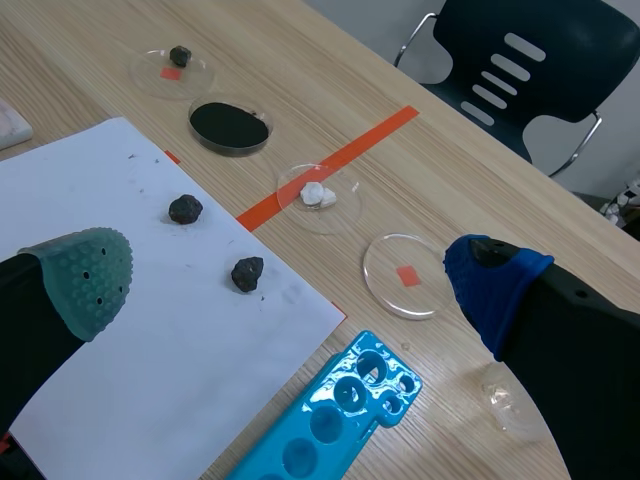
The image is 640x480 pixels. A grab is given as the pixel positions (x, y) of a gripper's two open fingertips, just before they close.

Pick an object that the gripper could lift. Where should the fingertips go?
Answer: [[148, 205], [222, 220]]

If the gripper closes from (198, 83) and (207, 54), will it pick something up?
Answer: No

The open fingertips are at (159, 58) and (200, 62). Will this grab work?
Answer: Yes

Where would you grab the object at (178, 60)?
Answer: [[156, 68], [206, 57]]

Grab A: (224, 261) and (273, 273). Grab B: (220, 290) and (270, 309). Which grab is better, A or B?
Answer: A

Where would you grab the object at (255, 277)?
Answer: [[221, 268], [271, 284]]

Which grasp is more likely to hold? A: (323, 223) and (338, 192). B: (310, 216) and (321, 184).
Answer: B

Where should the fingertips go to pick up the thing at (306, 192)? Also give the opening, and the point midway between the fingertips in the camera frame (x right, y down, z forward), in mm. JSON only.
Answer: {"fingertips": [[306, 222], [325, 180]], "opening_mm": 62, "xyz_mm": [-9, -38, 397]}

